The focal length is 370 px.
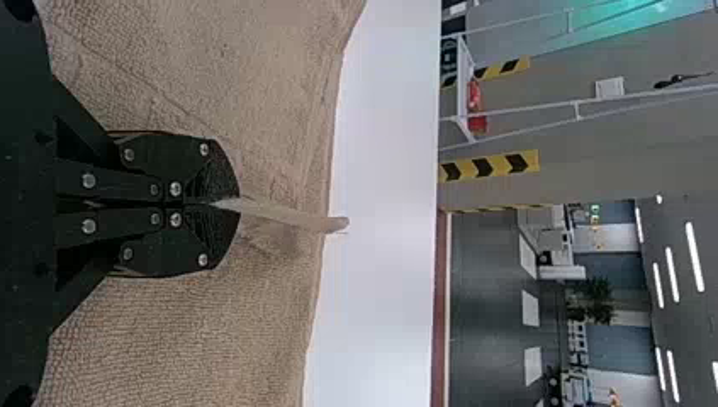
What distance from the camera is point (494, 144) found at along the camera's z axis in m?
2.14

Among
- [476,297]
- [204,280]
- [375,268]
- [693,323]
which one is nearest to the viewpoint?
[204,280]

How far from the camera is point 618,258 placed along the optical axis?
11233 millimetres

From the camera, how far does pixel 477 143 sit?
85.72 inches

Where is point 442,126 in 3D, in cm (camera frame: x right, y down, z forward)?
(52.3, -48.5, 230.3)

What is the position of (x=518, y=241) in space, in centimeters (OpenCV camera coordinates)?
(273.0, 65.3, 625.2)

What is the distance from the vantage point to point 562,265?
325.46 inches

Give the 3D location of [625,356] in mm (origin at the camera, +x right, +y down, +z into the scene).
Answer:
(7977, 4600, 10835)

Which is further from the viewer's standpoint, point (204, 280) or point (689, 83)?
point (689, 83)

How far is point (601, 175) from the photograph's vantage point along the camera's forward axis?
81.13 inches

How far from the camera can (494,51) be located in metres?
2.32

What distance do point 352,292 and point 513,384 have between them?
551.7cm

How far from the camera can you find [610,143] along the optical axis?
6.004 ft

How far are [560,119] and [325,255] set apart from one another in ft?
6.79

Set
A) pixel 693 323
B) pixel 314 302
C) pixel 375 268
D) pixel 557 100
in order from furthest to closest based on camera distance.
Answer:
pixel 693 323 → pixel 557 100 → pixel 375 268 → pixel 314 302

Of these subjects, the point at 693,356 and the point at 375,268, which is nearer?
the point at 375,268

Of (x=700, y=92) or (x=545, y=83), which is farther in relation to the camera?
(x=545, y=83)

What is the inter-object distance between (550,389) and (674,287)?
358.7 cm

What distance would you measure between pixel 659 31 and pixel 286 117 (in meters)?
2.40

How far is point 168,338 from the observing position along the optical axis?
18.8 cm

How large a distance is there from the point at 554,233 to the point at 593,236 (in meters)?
4.97

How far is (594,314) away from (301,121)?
1403.0cm

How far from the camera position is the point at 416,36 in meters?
0.53
